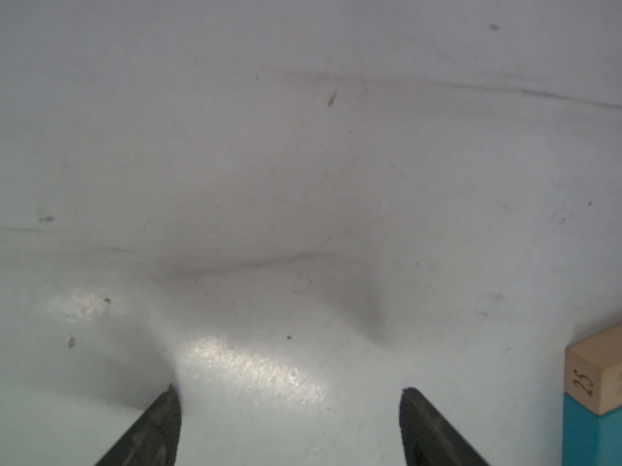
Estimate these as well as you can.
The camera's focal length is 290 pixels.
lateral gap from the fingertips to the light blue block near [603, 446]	Right: 0.149 meters
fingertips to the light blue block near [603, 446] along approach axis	0.015 meters
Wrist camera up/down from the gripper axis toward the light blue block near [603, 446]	Down
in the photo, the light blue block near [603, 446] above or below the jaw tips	Below
